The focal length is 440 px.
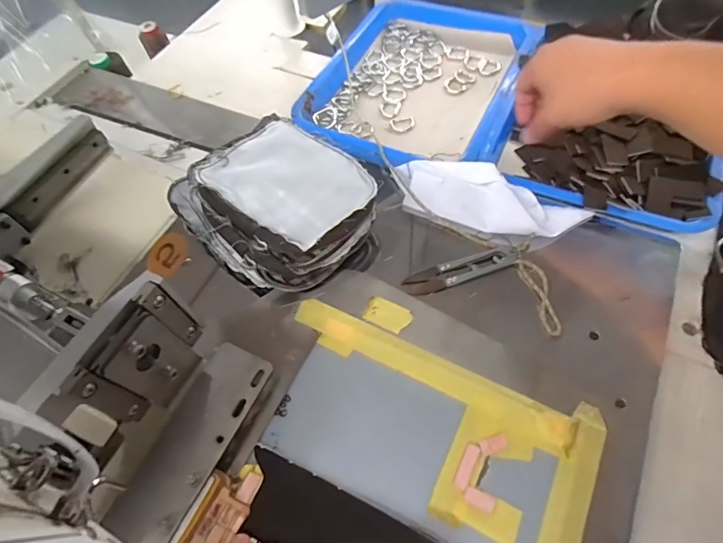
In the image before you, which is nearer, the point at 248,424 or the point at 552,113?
the point at 248,424

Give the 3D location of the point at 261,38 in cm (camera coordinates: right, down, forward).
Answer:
(-14.3, -33.2, 62.3)

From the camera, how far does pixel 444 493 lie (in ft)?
1.00

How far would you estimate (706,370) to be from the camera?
1.165 feet

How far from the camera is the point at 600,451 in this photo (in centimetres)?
31.3

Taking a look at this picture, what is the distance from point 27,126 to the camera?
1.812 ft

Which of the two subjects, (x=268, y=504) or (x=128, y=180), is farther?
(x=128, y=180)

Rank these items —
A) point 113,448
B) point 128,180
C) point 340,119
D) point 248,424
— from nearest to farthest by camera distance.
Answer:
point 113,448 → point 248,424 → point 128,180 → point 340,119

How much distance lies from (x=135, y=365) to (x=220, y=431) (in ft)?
0.28

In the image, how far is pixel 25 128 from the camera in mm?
549

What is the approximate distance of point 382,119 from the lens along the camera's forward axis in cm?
52.1

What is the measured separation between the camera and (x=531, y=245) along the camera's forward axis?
41.1cm

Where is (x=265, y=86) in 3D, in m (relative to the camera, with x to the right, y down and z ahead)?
(-0.128, -0.245, 0.580)

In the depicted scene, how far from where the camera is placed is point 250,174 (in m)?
0.40

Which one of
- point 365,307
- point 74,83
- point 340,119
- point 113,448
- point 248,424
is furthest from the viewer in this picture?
point 74,83

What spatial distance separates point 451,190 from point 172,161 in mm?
314

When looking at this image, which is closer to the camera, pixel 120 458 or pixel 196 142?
pixel 120 458

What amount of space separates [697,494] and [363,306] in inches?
11.01

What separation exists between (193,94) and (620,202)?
0.52 m

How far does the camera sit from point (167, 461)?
0.33 metres

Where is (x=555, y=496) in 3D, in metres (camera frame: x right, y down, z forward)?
(0.133, 0.154, 0.300)

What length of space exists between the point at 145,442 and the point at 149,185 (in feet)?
0.92

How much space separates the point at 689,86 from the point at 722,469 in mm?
279
